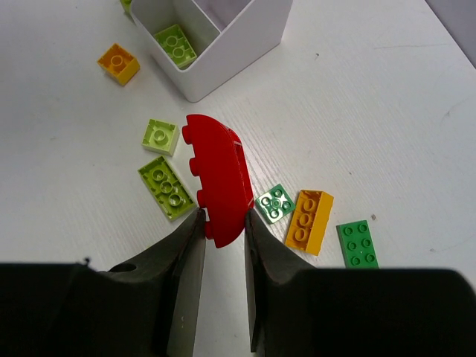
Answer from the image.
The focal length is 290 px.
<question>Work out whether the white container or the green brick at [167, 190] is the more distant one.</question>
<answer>green brick</answer>
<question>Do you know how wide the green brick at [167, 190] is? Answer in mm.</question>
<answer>32</answer>
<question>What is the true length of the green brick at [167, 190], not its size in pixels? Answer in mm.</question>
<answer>67</answer>
